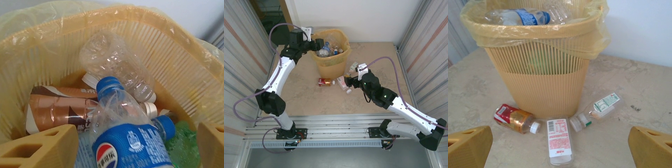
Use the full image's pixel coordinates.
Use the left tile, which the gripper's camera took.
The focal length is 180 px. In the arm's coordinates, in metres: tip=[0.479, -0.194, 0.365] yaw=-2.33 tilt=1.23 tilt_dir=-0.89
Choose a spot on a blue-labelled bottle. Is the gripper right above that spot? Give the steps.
Blue-labelled bottle: pixel (131, 149)
Where the gripper would land: (109, 160)
Error right in the picture: about 0.016 m
Error up in the picture: about 0.007 m
Picture right, in the arm's axes = (cos(yaw), sin(yaw)) = (cos(-2.33), sin(-2.33)) = (-0.688, -0.725)
Picture up, in the arm's axes = (-sin(yaw), cos(yaw)) = (0.725, -0.688)
Move = error right * picture right + error up * picture up = 0.016 * (-0.688, -0.725) + 0.007 * (0.725, -0.688) = (-0.006, -0.016) m
Goal = tip + move = (0.479, -0.194) + (-0.006, -0.016) = (0.473, -0.210) m
Length of the move = sqrt((-0.006)^2 + (-0.016)^2) = 0.017 m
Lined up (within 0.02 m)? 0.017 < 0.02, so yes
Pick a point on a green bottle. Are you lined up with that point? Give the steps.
Green bottle: pixel (184, 149)
Where the gripper would land: (109, 160)
Error right in the picture: about 0.108 m
Error up in the picture: about 0.037 m
Picture right, in the arm's axes = (cos(yaw), sin(yaw)) = (cos(-2.33), sin(-2.33)) = (-0.688, -0.725)
Picture up, in the arm's axes = (-sin(yaw), cos(yaw)) = (0.725, -0.688)
Move = error right * picture right + error up * picture up = 0.108 * (-0.688, -0.725) + 0.037 * (0.725, -0.688) = (-0.047, -0.104) m
Goal = tip + move = (0.479, -0.194) + (-0.047, -0.104) = (0.432, -0.298) m
Length of the move = sqrt((-0.047)^2 + (-0.104)^2) = 0.114 m
Lined up (within 0.02 m)? 0.114 >= 0.02, so no
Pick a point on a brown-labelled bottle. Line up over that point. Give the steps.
Brown-labelled bottle: pixel (59, 110)
Where the gripper would land: (109, 160)
Error right in the picture: about -0.050 m
Error up in the picture: about 0.056 m
Picture right, in the arm's axes = (cos(yaw), sin(yaw)) = (cos(-2.33), sin(-2.33)) = (-0.688, -0.725)
Picture up, in the arm's axes = (-sin(yaw), cos(yaw)) = (0.725, -0.688)
Move = error right * picture right + error up * picture up = -0.050 * (-0.688, -0.725) + 0.056 * (0.725, -0.688) = (0.075, -0.002) m
Goal = tip + move = (0.479, -0.194) + (0.075, -0.002) = (0.554, -0.196) m
Length of the move = sqrt(0.075^2 + (-0.002)^2) = 0.075 m
Lined up before moving (within 0.02 m)? 0.075 >= 0.02, so no
